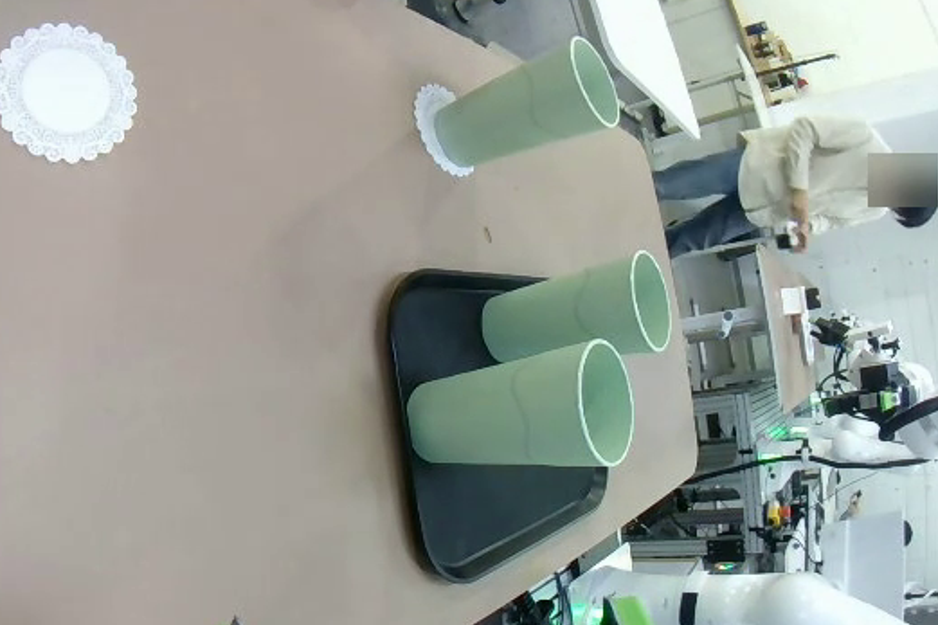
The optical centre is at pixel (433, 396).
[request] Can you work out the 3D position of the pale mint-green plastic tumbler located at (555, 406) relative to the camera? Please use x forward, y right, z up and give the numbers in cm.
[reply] (40.9, 7.9, -0.9)
